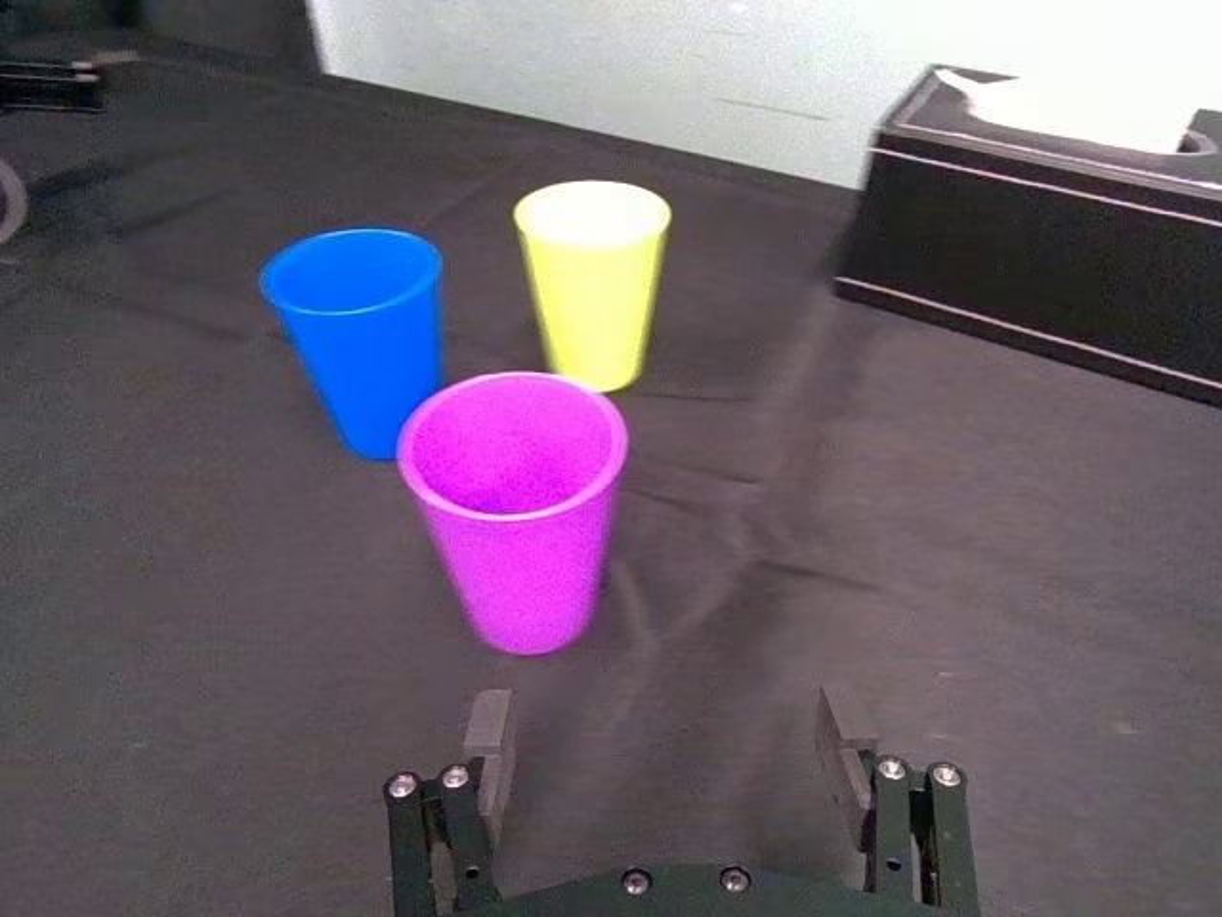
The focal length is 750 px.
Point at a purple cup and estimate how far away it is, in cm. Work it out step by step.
Location: (510, 457)
Endpoints: (475, 628), (527, 373)
Apparent span = √((527 - 475)² + (628 - 373)²) = 260 px
Real span ≈ 8.8 cm
Depth = focal length · real span / apparent span = 750 · 8.8 / 260 = 25.4 cm
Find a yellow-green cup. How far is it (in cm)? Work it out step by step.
Location: (600, 256)
Endpoints: (528, 271), (654, 295)
Apparent span = √((654 - 528)² + (295 - 271)²) = 128 px
Real span ≈ 5.6 cm
Depth = focal length · real span / apparent span = 750 · 5.6 / 128 = 32.8 cm
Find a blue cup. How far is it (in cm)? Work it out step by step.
Location: (354, 295)
Endpoints: (308, 370), (439, 298)
Apparent span = √((439 - 308)² + (370 - 298)²) = 149 px
Real span ≈ 5.9 cm
Depth = focal length · real span / apparent span = 750 · 5.9 / 149 = 29.7 cm
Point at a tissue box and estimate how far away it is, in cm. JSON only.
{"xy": [1062, 249], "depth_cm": 35.7}
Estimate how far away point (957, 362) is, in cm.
39.0
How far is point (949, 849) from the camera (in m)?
0.14
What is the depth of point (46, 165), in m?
0.54
